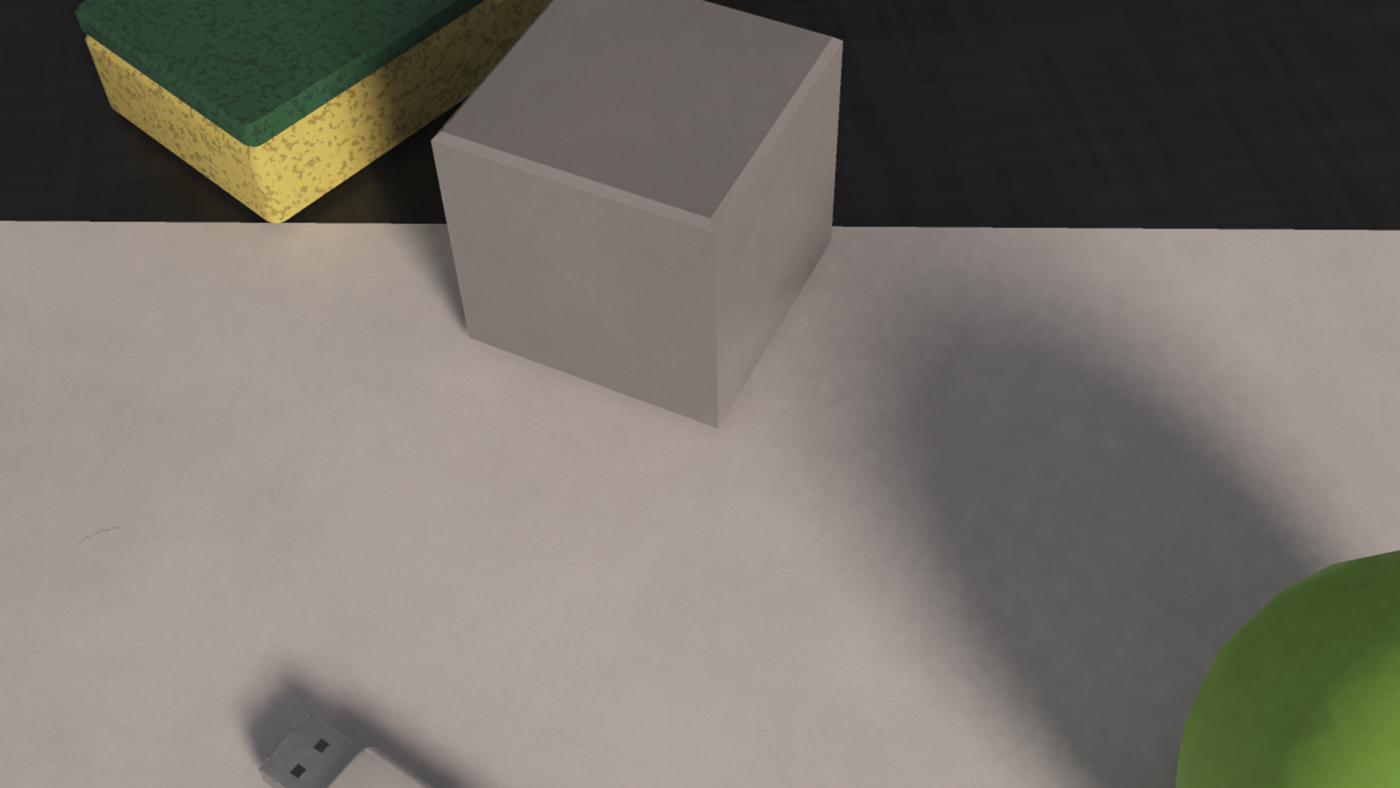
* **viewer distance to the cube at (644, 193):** 27.0 centimeters
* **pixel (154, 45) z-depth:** 33.8 centimeters
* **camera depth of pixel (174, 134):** 34.9 centimeters
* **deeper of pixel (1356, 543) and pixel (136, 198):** Pixel (136, 198)
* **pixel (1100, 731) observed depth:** 26.6 centimeters
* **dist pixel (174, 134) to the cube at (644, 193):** 13.1 centimeters
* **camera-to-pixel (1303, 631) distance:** 21.4 centimeters
